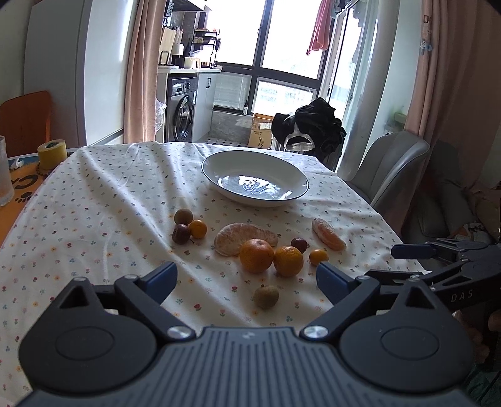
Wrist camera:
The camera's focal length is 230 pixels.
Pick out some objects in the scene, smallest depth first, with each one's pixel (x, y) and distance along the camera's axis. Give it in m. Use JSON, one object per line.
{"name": "peeled citrus segment", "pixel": [228, 242], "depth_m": 0.306}
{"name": "small orange tomato", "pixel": [317, 256], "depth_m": 0.308}
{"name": "small orange tomato", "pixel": [198, 229], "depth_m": 0.313}
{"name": "peeled citrus segment", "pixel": [326, 233], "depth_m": 0.352}
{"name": "white bowl", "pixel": [251, 178], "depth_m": 0.488}
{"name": "gray chair", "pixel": [390, 167], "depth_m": 1.074}
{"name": "washing machine", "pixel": [180, 102], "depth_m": 1.751}
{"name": "cardboard box", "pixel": [260, 136], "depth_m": 2.566}

